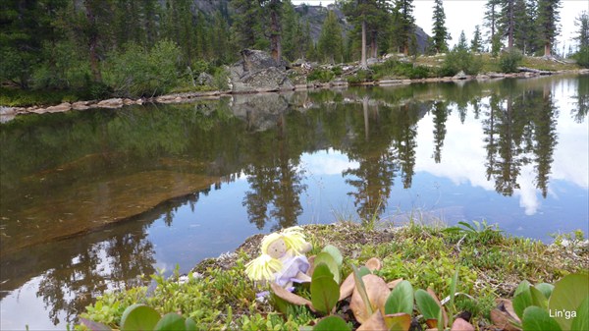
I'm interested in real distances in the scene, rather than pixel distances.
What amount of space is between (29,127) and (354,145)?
16728 millimetres

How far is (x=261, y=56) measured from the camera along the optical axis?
145 ft

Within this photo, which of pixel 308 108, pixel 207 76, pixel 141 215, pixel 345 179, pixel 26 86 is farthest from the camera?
pixel 207 76

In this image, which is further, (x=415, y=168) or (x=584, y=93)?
(x=584, y=93)

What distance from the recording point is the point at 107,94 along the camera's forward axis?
35906mm

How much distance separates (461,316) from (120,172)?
28.6 feet

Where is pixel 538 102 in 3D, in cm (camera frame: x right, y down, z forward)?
(1044, -269, 1798)

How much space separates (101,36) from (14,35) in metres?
6.98

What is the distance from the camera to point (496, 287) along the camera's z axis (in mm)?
2389

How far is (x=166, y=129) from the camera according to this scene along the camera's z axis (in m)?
16.0

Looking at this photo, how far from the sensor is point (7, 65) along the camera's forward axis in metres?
31.4

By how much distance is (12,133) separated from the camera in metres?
17.9

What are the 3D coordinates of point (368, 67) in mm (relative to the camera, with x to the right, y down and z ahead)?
(8683, -11501, 49250)

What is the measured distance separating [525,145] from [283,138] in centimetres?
633

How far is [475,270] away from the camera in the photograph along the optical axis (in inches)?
106

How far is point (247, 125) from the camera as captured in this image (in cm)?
1611

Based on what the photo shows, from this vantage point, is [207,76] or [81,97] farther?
[207,76]

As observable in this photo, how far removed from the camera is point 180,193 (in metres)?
7.46

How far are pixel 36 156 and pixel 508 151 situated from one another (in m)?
12.3

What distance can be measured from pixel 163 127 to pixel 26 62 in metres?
24.5

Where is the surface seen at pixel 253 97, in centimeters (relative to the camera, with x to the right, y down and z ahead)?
(-337, -560, 3475)

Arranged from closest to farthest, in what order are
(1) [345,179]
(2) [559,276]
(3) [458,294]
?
(3) [458,294]
(2) [559,276]
(1) [345,179]
